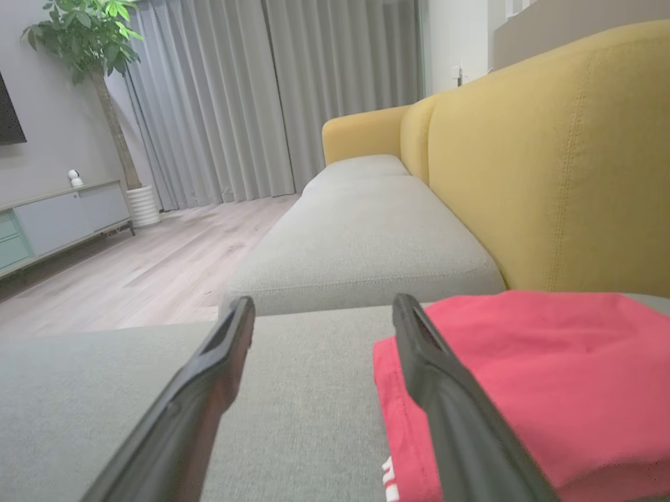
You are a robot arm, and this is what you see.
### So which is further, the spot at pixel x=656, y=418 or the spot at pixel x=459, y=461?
The spot at pixel x=656, y=418.

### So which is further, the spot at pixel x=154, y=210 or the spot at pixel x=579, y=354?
The spot at pixel x=154, y=210.

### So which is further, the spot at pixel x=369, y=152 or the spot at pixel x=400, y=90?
The spot at pixel x=400, y=90.

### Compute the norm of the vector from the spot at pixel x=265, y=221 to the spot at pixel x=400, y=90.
6.3 feet.

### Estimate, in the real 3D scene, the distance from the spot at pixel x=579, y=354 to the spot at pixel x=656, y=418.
0.2 feet.

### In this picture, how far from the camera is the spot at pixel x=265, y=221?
9.2 feet.

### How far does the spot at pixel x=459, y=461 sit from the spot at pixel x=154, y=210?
12.6 feet.

